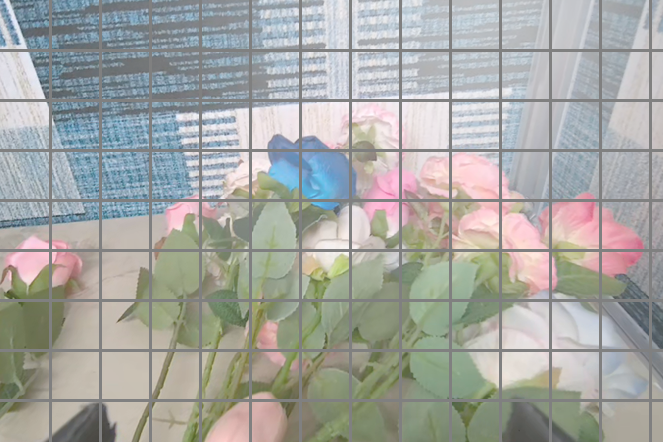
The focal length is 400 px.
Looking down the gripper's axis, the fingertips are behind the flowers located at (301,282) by 0.154m.
